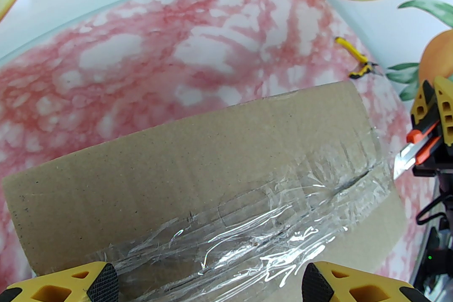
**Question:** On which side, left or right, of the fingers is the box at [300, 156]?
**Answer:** right

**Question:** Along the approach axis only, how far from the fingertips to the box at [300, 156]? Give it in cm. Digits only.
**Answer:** 6.7

